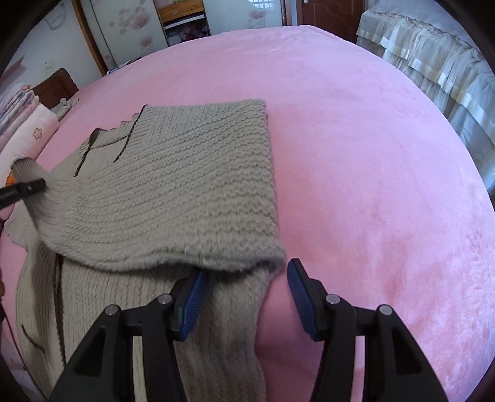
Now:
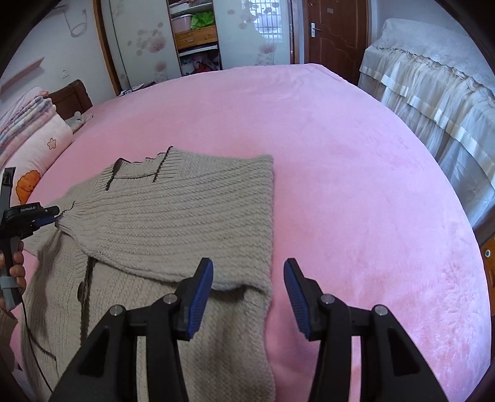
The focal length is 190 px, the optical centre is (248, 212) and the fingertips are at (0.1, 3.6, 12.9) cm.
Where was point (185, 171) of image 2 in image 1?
[159, 125]
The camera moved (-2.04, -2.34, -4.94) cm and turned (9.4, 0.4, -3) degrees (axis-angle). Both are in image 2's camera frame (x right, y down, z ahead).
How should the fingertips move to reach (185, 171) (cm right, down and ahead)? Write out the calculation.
Same point in image 1: (159, 125)
Lens distortion: too large to triangulate
Depth ≈ 29.7 cm
Right of the camera ≈ -10.3 cm
Down from the camera ≈ -6.8 cm
From the fingertips = (right, down, depth) - fingertips = (-10.3, -6.8, 29.7) - (0.1, 3.6, 12.9) = (-10.4, -10.4, 16.8) cm
Would the fingertips close on that exact spot? no
